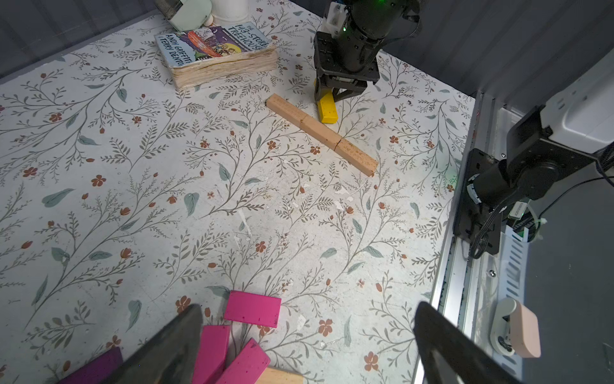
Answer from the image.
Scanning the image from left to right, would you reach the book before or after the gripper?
before
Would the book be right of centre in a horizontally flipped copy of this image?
yes
